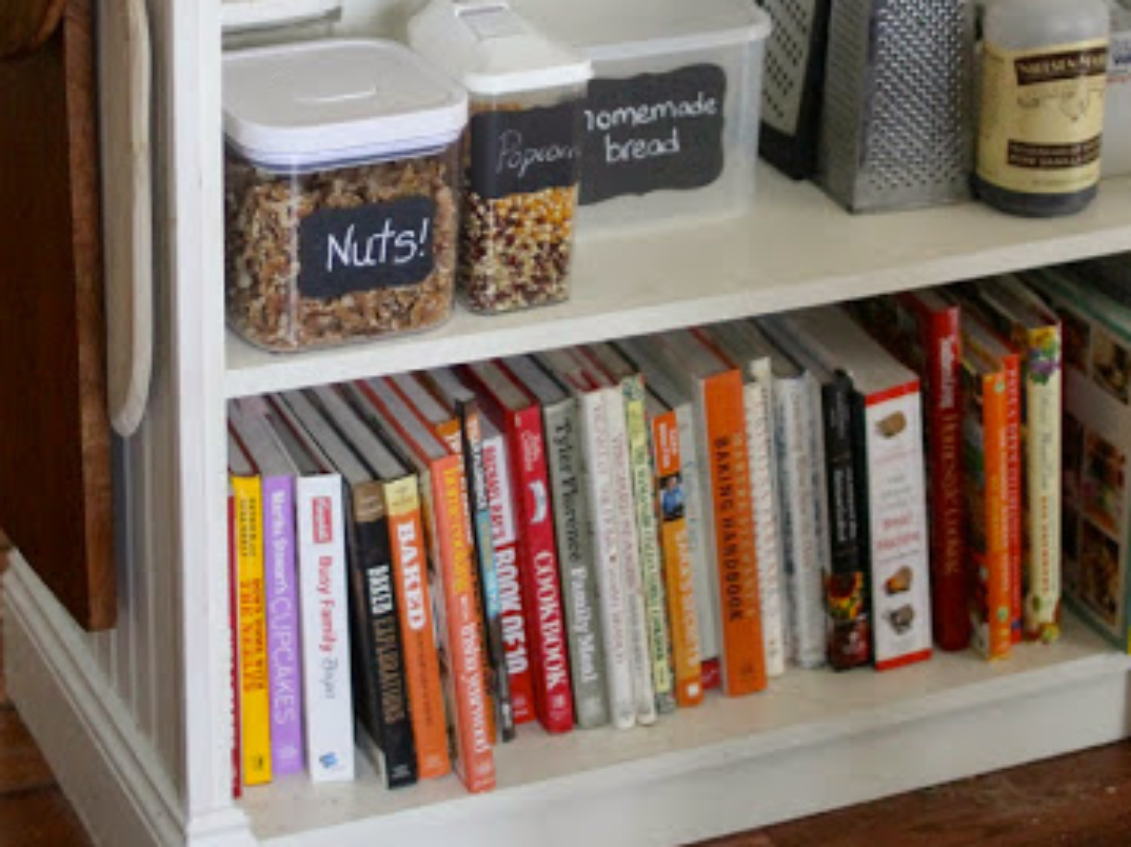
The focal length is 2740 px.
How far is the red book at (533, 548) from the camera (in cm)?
184.0
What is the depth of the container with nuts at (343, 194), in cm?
167.5
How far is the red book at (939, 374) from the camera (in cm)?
197.3
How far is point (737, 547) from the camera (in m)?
1.90
